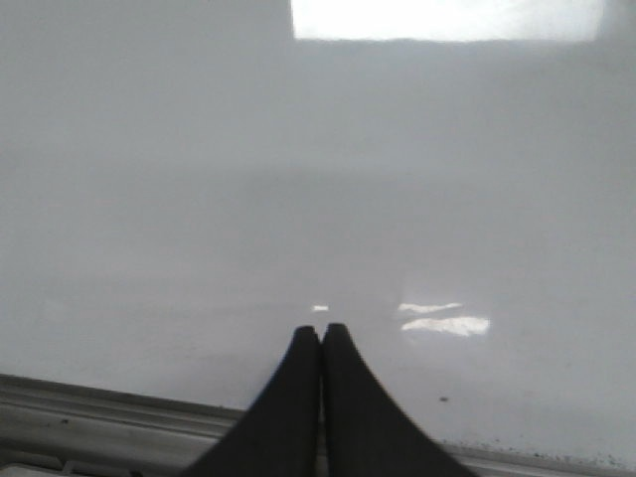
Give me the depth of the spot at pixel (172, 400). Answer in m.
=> ~0.15 metres
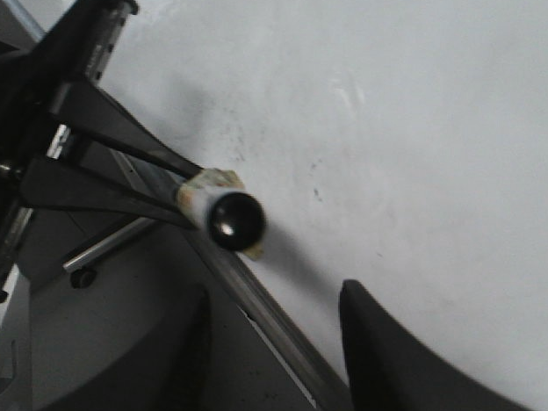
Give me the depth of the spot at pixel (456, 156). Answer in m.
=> ~0.19 metres
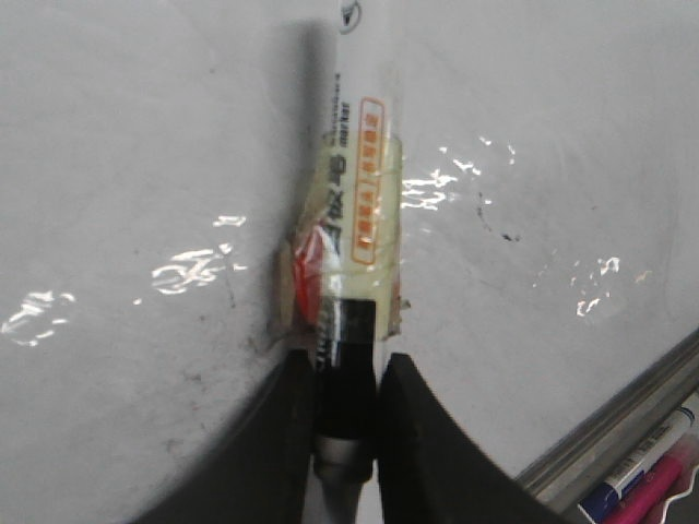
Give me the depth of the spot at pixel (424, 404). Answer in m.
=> ~0.09 metres
